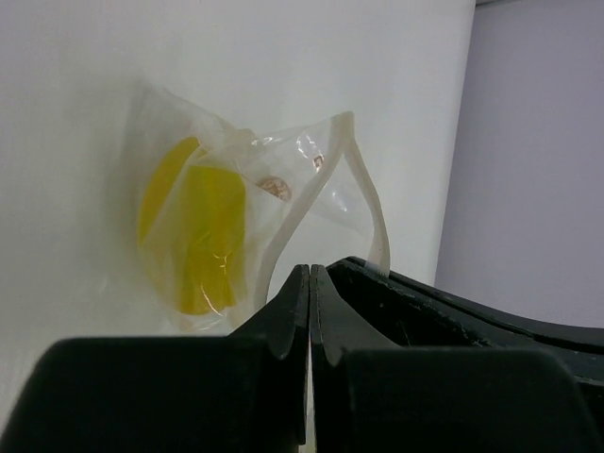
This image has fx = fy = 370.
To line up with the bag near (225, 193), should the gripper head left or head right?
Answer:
Left.
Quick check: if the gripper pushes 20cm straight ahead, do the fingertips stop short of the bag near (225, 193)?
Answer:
No.
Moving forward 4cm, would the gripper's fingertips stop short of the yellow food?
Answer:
Yes.
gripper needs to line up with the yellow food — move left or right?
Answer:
Left.
